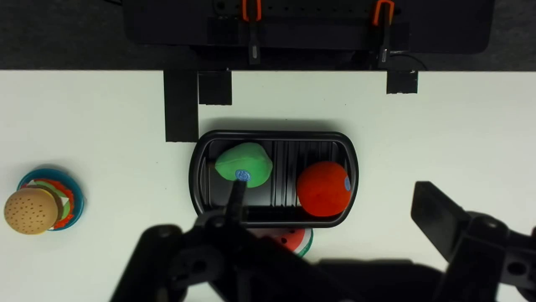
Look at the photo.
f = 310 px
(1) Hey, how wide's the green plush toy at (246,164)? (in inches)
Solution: ~2.9 inches
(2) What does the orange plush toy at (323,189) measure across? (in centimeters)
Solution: ~7.5 centimeters
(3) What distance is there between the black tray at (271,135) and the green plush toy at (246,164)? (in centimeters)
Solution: ~6.2 centimeters
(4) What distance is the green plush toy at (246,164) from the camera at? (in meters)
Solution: ~0.425 meters
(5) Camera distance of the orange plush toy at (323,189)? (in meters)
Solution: ~0.422 meters
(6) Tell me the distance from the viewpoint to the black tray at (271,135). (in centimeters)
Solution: ~45.4 centimeters
